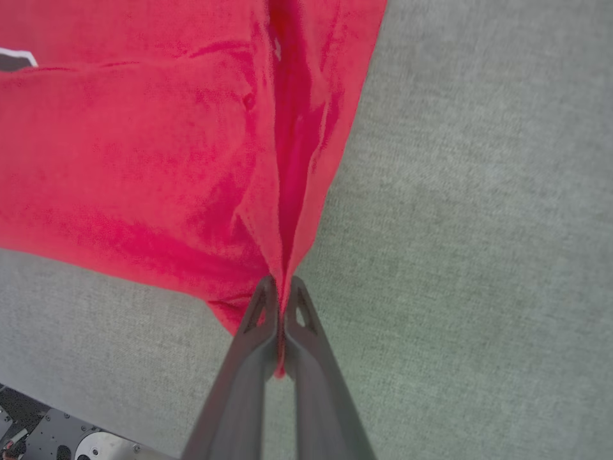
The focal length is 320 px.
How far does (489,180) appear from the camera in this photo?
0.405ft

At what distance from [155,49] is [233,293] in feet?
0.345

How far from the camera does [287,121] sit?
11.9 cm

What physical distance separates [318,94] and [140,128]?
0.076 meters

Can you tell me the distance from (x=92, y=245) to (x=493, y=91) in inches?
6.93

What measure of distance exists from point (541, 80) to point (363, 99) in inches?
2.54

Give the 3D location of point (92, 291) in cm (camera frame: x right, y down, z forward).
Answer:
(-10.3, 2.9, 14.2)

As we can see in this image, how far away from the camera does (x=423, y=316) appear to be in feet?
0.418

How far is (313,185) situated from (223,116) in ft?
0.149

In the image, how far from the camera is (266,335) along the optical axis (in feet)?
0.249

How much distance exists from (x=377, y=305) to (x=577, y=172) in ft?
0.287

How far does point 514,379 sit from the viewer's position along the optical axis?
126mm

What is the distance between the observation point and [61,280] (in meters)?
0.143

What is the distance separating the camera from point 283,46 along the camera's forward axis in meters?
0.117

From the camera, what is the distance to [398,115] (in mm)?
124

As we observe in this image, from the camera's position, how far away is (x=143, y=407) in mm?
149

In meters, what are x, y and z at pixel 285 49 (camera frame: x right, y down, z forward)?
(-0.008, -0.067, 0.117)

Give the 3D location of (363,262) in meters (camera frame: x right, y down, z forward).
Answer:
(0.022, 0.013, 0.128)
